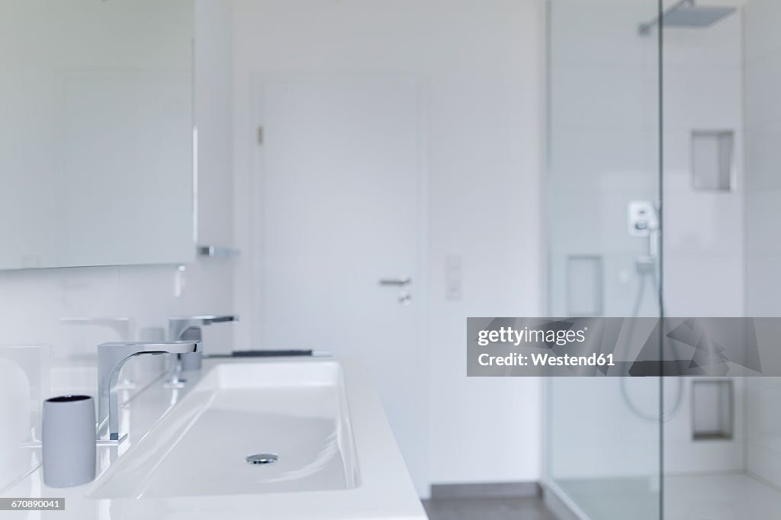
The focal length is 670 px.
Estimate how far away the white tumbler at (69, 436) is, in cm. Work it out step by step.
Opposite edges: (69, 395), (69, 487)
Real size ≈ 13.4 cm
Size in pixels = 487 - 395 = 92 px
Distance = focal length × real size / size in pixels = 670 × 13.4 / 92 = 97.6 cm
